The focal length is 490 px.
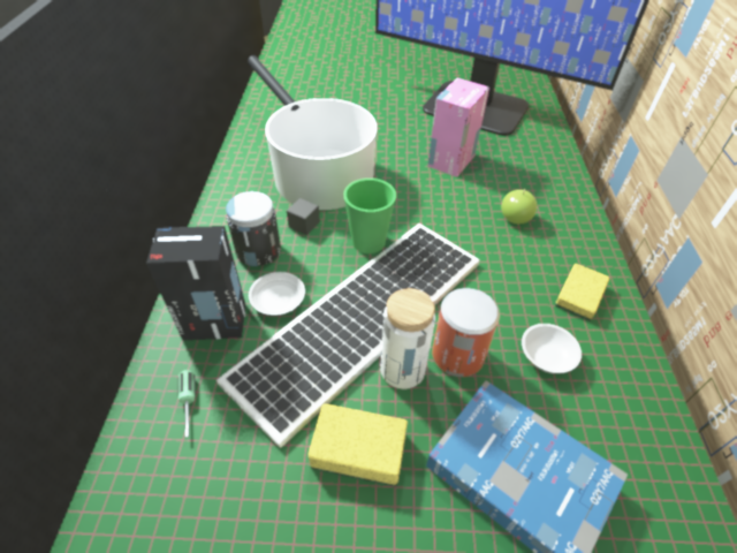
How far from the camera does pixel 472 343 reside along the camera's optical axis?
0.62 metres

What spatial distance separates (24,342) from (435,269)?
623 mm

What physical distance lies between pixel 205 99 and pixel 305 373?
103.6 centimetres

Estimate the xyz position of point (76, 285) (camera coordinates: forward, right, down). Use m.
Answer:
(0.831, -0.492, 0.015)

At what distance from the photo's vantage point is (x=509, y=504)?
0.54 meters

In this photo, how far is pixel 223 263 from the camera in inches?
24.74

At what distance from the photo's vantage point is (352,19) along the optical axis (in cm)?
151.6

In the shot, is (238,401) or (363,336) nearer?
(238,401)

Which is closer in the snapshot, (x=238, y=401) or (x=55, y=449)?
(x=238, y=401)

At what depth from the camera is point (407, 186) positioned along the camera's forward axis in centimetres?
97.0

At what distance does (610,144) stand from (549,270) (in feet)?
1.54

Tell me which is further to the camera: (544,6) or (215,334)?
(544,6)

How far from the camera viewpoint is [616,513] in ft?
1.87

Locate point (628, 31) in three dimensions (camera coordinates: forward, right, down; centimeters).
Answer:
(91.9, 48.5, -45.7)

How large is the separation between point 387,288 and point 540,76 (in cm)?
85.7

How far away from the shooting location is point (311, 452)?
1.885ft

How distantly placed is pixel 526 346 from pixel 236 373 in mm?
409

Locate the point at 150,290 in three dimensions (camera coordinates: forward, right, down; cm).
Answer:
(110.4, -48.9, 3.2)

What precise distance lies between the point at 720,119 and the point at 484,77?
1.651 feet

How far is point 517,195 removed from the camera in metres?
0.87

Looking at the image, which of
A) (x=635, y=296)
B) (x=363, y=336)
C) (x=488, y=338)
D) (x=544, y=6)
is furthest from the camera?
(x=544, y=6)

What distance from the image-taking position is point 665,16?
3.003 ft

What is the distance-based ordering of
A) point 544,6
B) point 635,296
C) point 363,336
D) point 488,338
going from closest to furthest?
point 488,338 < point 363,336 < point 635,296 < point 544,6
